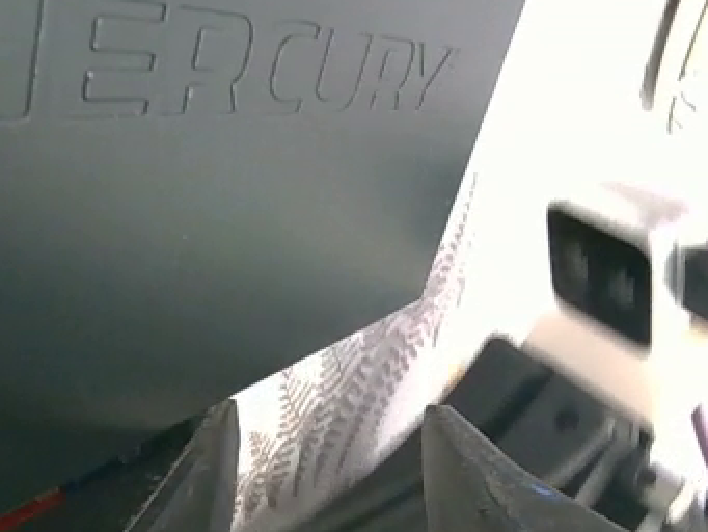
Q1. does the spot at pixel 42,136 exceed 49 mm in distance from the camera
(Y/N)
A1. Y

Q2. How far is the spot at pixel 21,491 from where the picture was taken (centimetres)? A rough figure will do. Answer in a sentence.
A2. Relative to the camera, the spot at pixel 21,491 sits at a depth of 10 cm.

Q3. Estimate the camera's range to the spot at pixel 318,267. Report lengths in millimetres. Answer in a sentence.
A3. The distance from the camera to the spot at pixel 318,267 is 142 mm.

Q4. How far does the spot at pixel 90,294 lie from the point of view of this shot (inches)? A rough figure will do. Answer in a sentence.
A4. The depth of the spot at pixel 90,294 is 4 in.

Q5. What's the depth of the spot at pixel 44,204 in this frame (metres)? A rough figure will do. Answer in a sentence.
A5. In this image, the depth of the spot at pixel 44,204 is roughly 0.08 m.

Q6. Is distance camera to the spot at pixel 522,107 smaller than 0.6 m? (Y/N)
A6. Y

